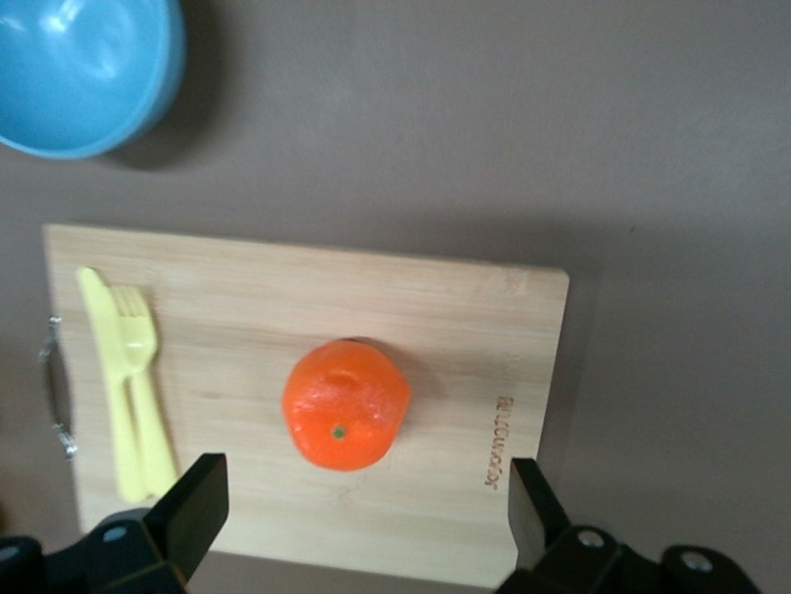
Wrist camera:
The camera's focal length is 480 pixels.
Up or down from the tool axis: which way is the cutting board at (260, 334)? Shift up.
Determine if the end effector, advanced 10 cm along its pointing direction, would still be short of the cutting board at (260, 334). Yes
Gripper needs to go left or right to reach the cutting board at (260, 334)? From what I can see, left.
